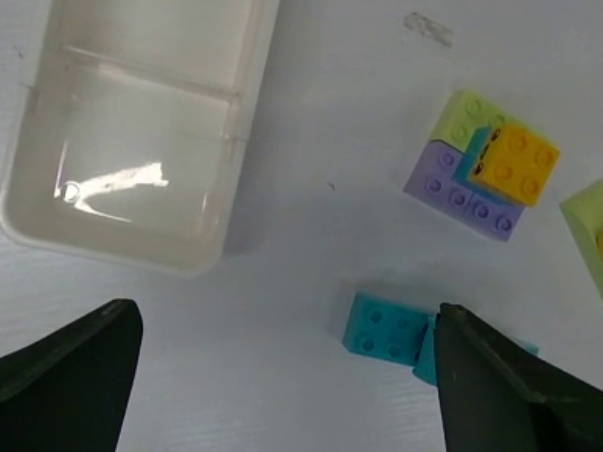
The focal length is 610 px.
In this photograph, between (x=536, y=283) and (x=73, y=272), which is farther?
(x=536, y=283)

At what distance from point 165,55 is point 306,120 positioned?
0.083 meters

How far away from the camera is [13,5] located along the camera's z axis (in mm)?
311

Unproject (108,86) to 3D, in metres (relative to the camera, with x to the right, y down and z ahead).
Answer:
(-0.100, -0.072, 0.318)

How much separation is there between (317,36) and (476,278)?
0.168 meters

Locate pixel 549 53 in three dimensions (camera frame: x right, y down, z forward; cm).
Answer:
(14.7, -10.2, 36.3)

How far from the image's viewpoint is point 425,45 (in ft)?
1.148

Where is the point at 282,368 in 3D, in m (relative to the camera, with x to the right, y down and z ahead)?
(-0.011, 0.082, 0.349)

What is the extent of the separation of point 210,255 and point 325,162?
0.100 meters

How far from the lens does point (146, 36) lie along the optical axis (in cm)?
32.1

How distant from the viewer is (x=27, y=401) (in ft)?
0.301

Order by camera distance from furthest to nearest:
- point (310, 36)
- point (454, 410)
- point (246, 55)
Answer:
point (310, 36), point (246, 55), point (454, 410)

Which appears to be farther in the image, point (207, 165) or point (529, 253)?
point (529, 253)

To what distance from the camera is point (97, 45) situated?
316 millimetres

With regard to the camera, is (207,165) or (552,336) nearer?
(207,165)

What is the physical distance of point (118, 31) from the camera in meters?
0.318

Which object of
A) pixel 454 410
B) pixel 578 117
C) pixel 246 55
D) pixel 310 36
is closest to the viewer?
pixel 454 410

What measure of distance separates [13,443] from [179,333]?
252 mm

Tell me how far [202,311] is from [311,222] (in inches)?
3.08

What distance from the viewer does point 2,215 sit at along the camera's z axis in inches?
10.24

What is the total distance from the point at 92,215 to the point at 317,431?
0.582 feet

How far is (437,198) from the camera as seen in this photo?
1.109ft

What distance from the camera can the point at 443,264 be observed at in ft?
1.186
